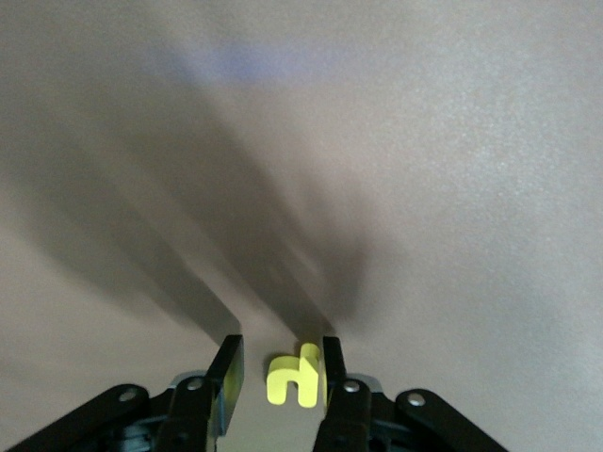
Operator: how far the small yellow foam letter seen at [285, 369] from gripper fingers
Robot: 6 mm
